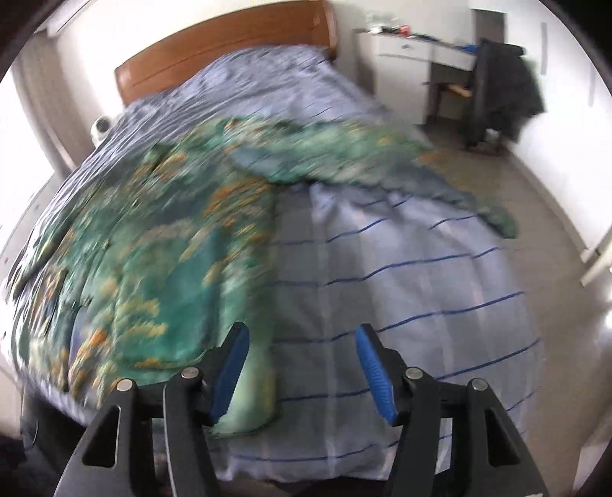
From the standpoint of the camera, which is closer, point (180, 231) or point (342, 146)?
point (180, 231)

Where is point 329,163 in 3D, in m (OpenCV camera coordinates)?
(0.039, -0.127, 0.275)

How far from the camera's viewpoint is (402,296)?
18.3 cm

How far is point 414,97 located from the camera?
48.02 inches

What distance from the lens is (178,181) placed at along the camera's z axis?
33.6 centimetres

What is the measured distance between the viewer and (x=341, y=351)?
0.564 feet

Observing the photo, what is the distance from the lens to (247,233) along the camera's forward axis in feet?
0.73

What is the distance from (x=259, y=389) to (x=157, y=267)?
170 millimetres

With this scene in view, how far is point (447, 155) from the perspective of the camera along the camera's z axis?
1231 millimetres

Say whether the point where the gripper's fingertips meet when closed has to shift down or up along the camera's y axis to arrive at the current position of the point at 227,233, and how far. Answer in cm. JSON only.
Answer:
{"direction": "up", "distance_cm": 6.7}

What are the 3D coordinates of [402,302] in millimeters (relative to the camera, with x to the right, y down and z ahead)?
(86, 32, 180)

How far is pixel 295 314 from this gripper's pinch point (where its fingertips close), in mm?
69

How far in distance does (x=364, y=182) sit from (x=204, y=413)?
26.7 centimetres

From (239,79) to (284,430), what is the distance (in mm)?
1491

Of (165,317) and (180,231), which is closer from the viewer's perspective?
(165,317)

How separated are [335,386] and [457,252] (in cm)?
16.6

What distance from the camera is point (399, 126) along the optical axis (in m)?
0.38

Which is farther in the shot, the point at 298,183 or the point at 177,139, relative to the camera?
the point at 177,139

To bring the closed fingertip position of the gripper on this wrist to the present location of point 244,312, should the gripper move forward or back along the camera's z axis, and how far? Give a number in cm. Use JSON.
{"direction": "forward", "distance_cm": 3.3}

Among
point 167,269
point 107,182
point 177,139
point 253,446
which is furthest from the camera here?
point 177,139

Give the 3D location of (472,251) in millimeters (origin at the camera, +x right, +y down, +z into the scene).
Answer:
(172, -12, 186)

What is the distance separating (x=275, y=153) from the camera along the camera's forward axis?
1.006 ft

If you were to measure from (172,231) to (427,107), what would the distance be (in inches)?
77.12

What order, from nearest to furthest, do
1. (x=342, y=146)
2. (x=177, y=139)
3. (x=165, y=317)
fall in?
1. (x=165, y=317)
2. (x=342, y=146)
3. (x=177, y=139)

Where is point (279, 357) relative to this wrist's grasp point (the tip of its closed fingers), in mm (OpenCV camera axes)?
(-17, 39, 47)

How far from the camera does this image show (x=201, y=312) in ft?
0.58

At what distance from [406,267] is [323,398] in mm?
132
